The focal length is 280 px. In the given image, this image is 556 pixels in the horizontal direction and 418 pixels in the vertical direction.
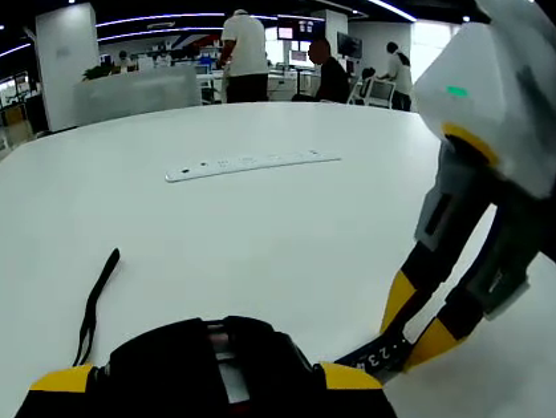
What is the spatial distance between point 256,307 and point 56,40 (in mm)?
5544

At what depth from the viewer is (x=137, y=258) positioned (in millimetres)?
222

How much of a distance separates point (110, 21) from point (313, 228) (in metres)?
6.344

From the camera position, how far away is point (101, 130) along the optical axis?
65.1 cm

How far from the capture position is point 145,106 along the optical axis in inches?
32.83

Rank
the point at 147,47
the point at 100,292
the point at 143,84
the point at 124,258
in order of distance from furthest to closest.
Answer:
1. the point at 147,47
2. the point at 143,84
3. the point at 124,258
4. the point at 100,292

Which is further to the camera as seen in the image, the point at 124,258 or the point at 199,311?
the point at 124,258

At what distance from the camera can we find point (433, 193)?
16.0 centimetres

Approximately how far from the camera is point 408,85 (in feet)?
11.130

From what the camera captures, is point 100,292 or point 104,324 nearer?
point 104,324

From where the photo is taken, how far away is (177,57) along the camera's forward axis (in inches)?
181.73

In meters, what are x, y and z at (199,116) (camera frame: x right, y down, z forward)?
(-0.214, -0.273, 0.752)

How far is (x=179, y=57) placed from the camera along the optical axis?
4622 millimetres

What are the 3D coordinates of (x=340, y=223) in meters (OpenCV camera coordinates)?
(0.069, 0.015, 0.302)

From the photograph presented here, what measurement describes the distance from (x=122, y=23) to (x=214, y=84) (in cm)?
362.4

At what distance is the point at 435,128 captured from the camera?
0.100 m

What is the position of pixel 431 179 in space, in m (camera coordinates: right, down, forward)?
(0.298, -0.061, 0.472)

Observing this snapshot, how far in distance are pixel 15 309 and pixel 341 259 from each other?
0.296 m

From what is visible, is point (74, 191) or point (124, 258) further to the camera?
point (74, 191)

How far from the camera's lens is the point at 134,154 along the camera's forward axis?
0.458 m

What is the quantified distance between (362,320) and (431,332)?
6.2cm

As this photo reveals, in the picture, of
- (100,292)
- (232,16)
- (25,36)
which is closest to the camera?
(100,292)

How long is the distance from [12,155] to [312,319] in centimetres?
86.5
